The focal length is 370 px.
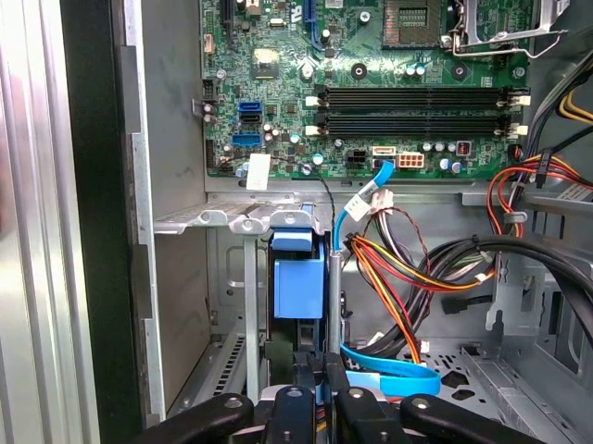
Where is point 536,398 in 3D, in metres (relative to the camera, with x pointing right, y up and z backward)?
(0.170, -0.121, -0.256)

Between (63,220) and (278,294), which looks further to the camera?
(63,220)

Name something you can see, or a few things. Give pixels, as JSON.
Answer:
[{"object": "flat blue data cable", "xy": [393, 376]}]

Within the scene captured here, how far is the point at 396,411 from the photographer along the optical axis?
0.105 meters

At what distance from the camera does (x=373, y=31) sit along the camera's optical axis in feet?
0.904

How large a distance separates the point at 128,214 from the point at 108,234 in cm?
1.1

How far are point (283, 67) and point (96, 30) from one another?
0.559 feet

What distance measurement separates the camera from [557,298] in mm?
303

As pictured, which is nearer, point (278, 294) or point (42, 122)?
point (278, 294)

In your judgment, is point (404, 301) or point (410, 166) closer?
point (410, 166)

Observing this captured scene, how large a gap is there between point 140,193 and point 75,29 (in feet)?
0.208

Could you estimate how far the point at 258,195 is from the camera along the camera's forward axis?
304mm

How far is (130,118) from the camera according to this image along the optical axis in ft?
0.465

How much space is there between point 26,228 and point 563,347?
478mm

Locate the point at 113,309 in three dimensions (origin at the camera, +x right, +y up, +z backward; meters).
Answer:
(-0.075, -0.034, -0.149)

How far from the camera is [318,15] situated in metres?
0.275

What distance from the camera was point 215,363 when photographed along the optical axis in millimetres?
273

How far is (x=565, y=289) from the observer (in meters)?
0.212
